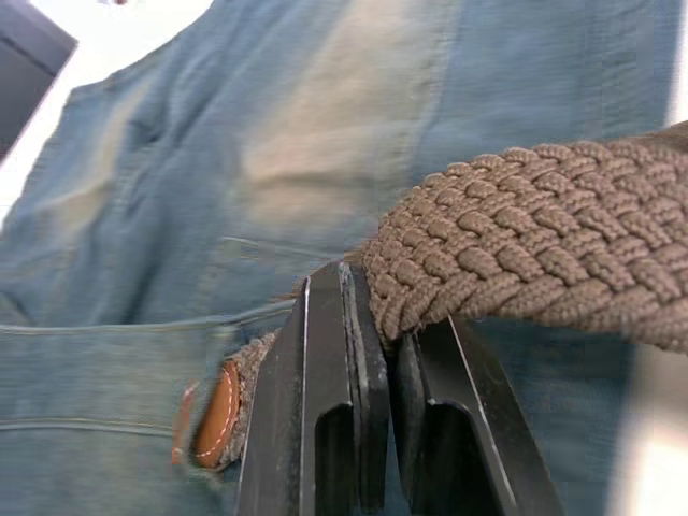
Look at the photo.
I'd like the distance from the camera to point (464, 197). Measure in cm.
Answer:
7.1 cm
Between the belt seen at (515, 258) and point (187, 248), what's closest to the camera?
Answer:
the belt seen at (515, 258)
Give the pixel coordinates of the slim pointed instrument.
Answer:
I don't see any slim pointed instrument in this image.
